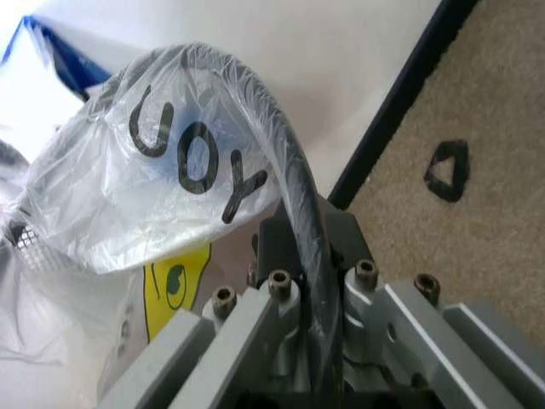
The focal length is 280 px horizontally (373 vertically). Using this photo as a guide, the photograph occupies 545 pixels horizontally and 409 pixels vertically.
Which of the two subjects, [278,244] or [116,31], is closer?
[278,244]

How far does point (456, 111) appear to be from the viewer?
391 mm

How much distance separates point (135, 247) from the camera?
0.15 meters

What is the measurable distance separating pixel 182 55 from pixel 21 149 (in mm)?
316

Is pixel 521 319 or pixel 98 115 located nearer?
pixel 98 115

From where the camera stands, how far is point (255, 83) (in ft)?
0.37

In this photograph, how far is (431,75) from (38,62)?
19.64 inches

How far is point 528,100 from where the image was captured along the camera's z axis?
326 mm

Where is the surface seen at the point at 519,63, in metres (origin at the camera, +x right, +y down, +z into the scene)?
(0.307, -0.132, 0.337)

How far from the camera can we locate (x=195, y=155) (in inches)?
5.28

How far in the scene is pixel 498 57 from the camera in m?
0.36

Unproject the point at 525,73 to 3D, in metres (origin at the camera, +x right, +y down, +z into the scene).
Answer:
(0.310, -0.121, 0.331)

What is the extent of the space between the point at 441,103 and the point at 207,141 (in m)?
0.41

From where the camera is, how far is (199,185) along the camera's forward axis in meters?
0.14

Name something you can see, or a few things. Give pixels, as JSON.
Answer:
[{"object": "clear liner", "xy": [163, 187]}]

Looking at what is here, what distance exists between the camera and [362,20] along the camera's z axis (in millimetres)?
369

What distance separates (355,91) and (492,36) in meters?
0.18

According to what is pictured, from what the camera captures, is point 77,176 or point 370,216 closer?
point 77,176
